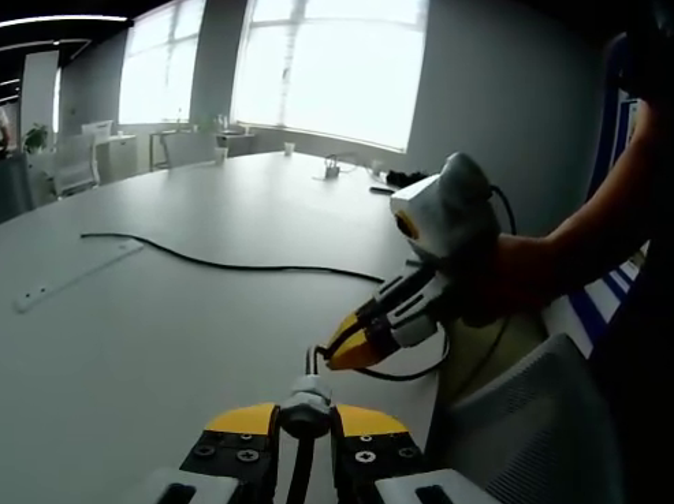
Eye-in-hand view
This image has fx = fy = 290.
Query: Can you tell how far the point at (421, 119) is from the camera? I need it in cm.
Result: around 217.0 centimetres
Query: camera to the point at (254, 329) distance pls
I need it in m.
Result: around 0.361 metres
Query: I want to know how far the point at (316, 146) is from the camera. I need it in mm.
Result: around 2651 millimetres
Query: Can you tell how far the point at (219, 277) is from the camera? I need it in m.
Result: around 0.453 metres
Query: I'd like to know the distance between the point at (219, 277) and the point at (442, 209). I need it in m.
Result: around 0.380 metres
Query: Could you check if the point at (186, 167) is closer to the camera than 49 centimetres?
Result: no
